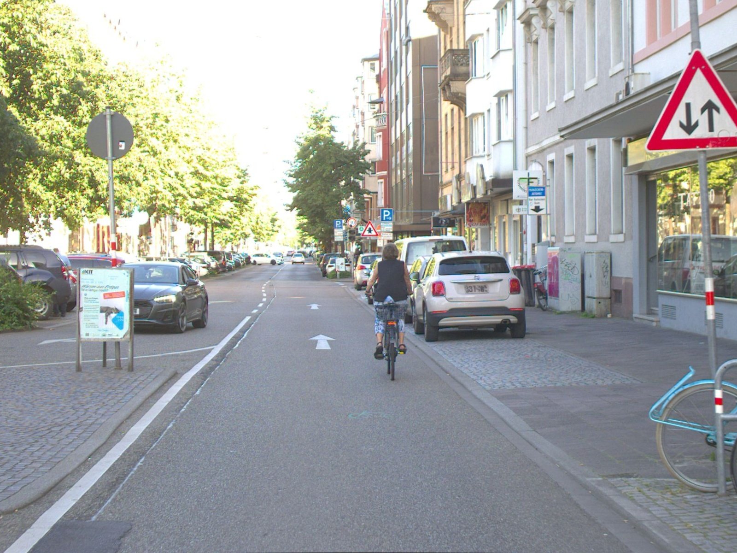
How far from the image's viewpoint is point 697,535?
8911 millimetres

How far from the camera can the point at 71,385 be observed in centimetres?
1746

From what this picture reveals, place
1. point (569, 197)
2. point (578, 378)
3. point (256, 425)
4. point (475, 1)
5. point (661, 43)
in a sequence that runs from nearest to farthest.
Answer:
1. point (256, 425)
2. point (578, 378)
3. point (661, 43)
4. point (569, 197)
5. point (475, 1)

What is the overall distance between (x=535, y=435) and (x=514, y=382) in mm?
4823

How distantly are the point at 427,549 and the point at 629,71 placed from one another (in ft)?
84.3

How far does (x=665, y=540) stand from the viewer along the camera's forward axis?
8.78 meters

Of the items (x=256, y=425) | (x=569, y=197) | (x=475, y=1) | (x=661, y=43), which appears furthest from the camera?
(x=475, y=1)

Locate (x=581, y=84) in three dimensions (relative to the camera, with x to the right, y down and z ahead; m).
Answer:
(5.29, -4.74, 39.24)

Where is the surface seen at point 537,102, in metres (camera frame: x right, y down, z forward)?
(4.99, -5.09, 46.63)

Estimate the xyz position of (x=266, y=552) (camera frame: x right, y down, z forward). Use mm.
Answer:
(-538, 1435, 8280)

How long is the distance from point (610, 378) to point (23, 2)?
961 inches

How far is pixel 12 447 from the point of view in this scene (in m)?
12.3

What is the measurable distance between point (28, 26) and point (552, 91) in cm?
1500

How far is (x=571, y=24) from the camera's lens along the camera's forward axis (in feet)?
133

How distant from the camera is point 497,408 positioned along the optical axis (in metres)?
16.5

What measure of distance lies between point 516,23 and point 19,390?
34977 mm

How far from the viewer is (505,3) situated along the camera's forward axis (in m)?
53.9

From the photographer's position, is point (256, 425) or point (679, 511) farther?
point (256, 425)

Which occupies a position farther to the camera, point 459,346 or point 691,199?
point 691,199

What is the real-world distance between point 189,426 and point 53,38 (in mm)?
26099

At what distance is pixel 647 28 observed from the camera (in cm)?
3108

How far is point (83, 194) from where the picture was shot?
5538 centimetres

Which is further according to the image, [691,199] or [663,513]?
[691,199]
